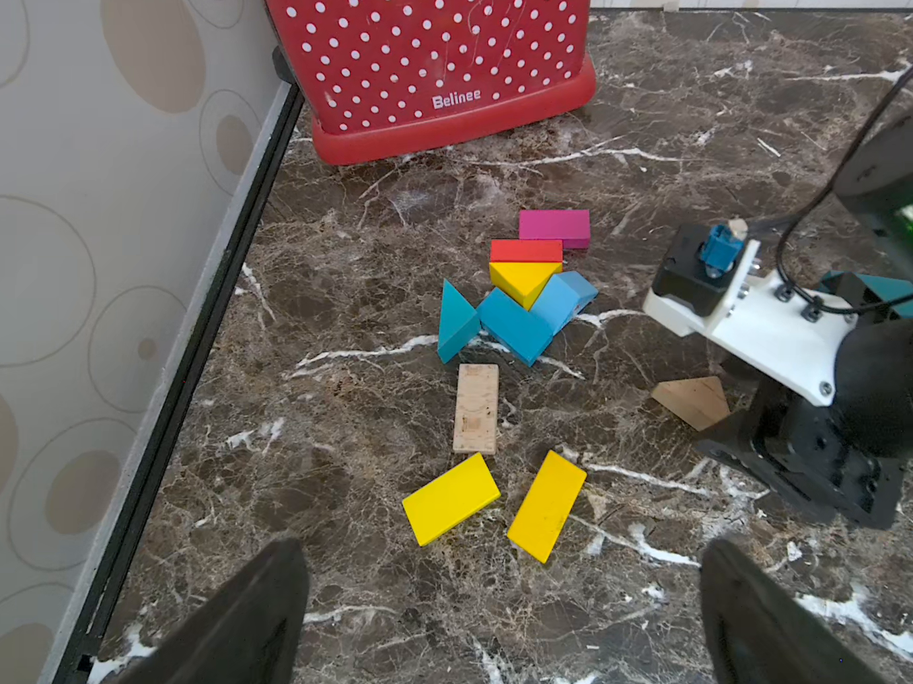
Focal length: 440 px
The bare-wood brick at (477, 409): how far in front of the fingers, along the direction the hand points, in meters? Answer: That'd be 0.19 m.
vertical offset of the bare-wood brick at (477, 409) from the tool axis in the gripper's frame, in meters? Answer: Move the gripper 0.11 m down.
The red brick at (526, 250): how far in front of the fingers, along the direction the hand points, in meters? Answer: That'd be 0.29 m.
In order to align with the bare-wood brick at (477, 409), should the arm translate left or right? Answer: For the bare-wood brick at (477, 409), it's left.
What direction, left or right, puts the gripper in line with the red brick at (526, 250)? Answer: Looks like right.
